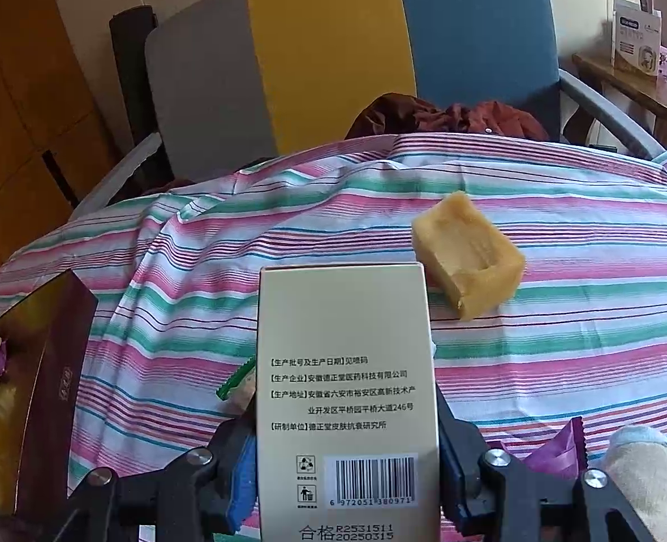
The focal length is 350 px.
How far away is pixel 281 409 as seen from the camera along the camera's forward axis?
0.09 meters

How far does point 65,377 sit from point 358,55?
835mm

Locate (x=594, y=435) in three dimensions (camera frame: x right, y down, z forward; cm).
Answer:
(15.8, 9.7, 14.7)

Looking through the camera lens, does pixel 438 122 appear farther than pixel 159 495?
Yes

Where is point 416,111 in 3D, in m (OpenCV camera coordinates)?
(0.138, -0.272, 0.534)

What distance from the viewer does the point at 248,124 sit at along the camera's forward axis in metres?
0.88

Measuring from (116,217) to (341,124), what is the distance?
0.58 m

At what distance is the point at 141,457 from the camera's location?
0.19 meters

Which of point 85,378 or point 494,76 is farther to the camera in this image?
point 494,76

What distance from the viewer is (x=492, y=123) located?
0.45 metres

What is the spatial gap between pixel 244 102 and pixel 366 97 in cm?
32.5

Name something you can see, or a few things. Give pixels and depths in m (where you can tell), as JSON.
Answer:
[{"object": "purple wrapper", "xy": [562, 448], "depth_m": 0.128}, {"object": "green-edged packet", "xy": [239, 388], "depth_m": 0.207}, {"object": "rolled sock", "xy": [641, 473]}, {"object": "tall pale carton", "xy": [347, 394], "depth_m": 0.091}, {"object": "striped cloth", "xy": [638, 298], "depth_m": 0.201}]

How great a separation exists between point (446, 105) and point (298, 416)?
84.1 cm

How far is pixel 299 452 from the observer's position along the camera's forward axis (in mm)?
85

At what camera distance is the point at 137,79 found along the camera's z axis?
90.2 cm

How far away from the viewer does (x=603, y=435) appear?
14.5 centimetres

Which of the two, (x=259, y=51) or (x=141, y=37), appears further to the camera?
(x=141, y=37)

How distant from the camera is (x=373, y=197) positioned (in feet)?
1.11
